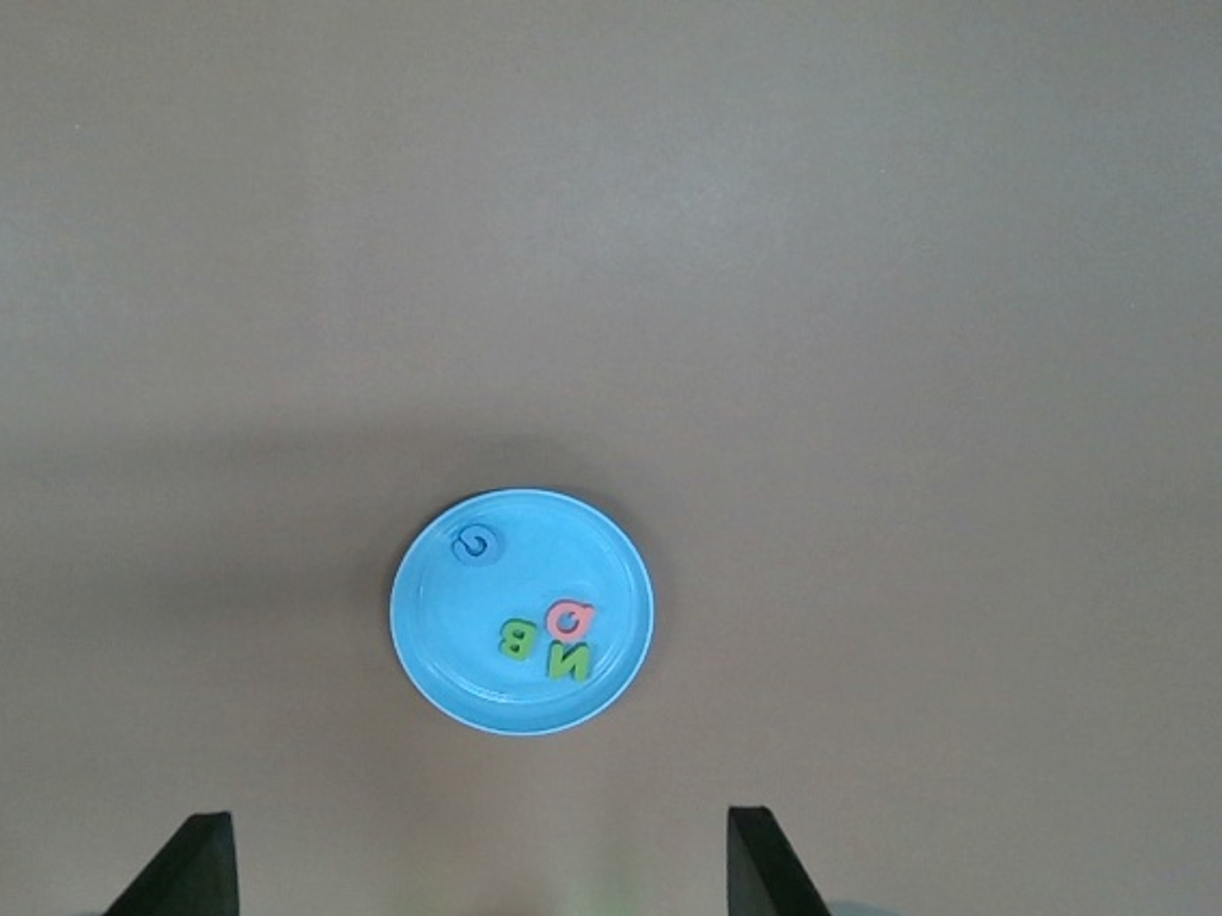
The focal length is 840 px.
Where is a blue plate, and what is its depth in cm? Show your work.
Pixel: (520, 608)
Endpoints: (391, 612), (651, 612)
Span in pixels = 651 - 391 = 260 px
True span ≈ 19.7 cm
Depth = focal length · true span / span in pixels = 840 · 19.7 / 260 = 63.6 cm
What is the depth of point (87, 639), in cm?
65.1
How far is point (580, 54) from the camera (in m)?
0.550
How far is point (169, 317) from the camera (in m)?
0.589
